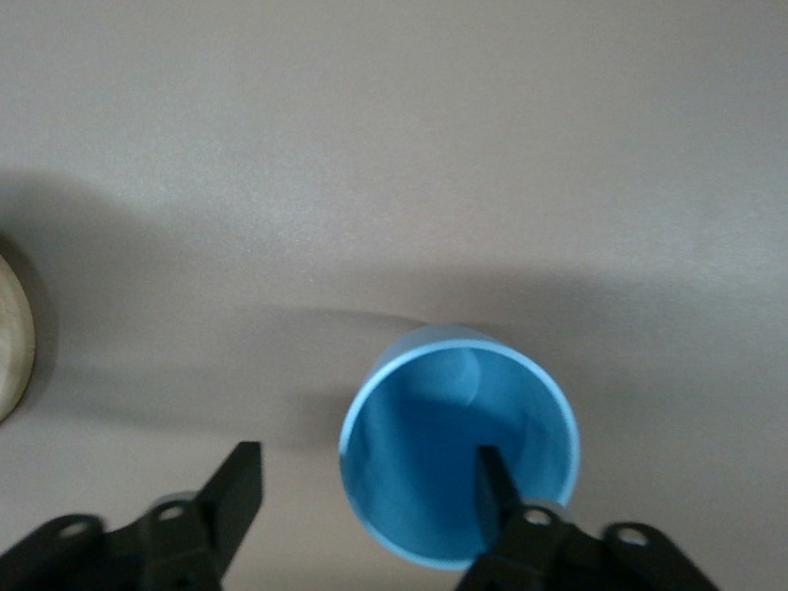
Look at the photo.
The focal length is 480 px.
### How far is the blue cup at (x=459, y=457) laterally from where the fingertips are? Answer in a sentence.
The off-center distance of the blue cup at (x=459, y=457) from the gripper centerline is 1.6 inches to the right.

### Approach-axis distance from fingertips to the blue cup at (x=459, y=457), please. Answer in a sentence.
Ignoring sideways offset, the blue cup at (x=459, y=457) is ahead of the fingertips along the approach axis by 2.3 inches.

